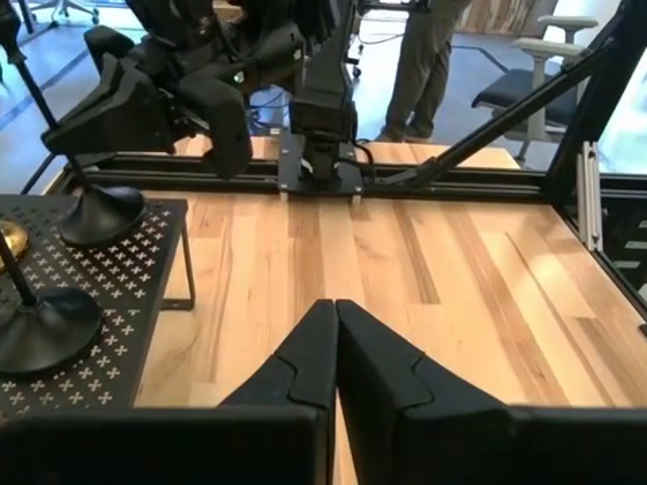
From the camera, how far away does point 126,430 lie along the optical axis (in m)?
0.034

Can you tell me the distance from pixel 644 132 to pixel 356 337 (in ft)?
11.925

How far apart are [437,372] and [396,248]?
1.717ft

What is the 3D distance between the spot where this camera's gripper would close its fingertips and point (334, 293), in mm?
404

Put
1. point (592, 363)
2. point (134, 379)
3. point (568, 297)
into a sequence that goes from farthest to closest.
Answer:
1. point (568, 297)
2. point (592, 363)
3. point (134, 379)

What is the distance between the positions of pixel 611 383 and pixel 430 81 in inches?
85.09

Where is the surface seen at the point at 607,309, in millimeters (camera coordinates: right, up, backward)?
(332, -78, -528)

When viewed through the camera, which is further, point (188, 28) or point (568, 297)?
point (568, 297)

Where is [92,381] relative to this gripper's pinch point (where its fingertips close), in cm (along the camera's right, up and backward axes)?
(-13.8, -6.1, -13.4)

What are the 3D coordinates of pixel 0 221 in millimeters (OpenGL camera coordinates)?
(-264, 17, -339)

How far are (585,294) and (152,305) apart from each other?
503 mm

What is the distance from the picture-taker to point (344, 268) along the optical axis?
0.547 meters

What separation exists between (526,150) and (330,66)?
1.760 metres

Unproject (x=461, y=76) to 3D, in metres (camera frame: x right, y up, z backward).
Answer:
(1.071, 1.298, -3.476)

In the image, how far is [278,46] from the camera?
0.355 metres

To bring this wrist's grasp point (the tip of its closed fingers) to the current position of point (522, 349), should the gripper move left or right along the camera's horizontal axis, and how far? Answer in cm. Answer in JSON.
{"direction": "right", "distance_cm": 20.6}

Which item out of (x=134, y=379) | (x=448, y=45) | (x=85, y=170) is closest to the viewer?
(x=134, y=379)

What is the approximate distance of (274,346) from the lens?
1.458 ft

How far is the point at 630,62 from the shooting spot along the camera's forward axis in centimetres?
56.0

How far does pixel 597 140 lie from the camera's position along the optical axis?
0.632m

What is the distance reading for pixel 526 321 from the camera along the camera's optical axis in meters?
0.503

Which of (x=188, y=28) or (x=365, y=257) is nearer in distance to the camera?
(x=188, y=28)

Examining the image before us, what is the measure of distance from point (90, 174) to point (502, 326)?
59.7cm

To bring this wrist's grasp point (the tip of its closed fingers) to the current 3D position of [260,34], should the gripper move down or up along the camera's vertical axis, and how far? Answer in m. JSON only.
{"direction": "up", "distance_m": 0.187}

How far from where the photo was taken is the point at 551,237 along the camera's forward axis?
63.4 cm

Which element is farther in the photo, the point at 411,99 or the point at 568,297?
the point at 411,99

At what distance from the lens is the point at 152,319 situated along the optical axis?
0.940 ft
